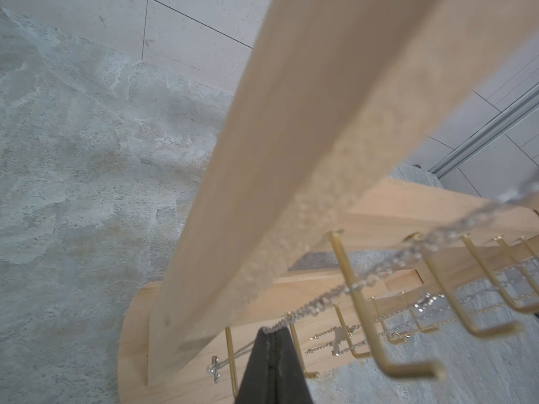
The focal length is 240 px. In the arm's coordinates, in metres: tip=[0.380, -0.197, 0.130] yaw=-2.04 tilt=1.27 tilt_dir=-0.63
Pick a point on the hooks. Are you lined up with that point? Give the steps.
Hooks: pixel (370, 330)
Spot straight below the gripper: (199, 384)
Offset right in the image ≈ -0.004 m
Offset up in the image ≈ -0.013 m (measured parallel to the ground, though from here the point appears above the landing spot)
Image right, in the arm's axes = (cos(yaw), sin(yaw)) = (cos(-2.04), sin(-2.04)) = (-0.452, -0.892)
Image up, in the arm's axes = (-sin(yaw), cos(yaw)) = (0.892, -0.452)
Move = offset right × image right + offset up × image up = -0.004 × (-0.452, -0.892) + (-0.013) × (0.892, -0.452) = (-0.010, 0.009) m
Goal = tip + move = (0.380, -0.197) + (-0.010, 0.009) = (0.370, -0.188) m
Distance to move = √((-0.010)² + 0.009²) = 0.013 m
Lined up (within 0.02 m)? 0.013 < 0.02, so yes
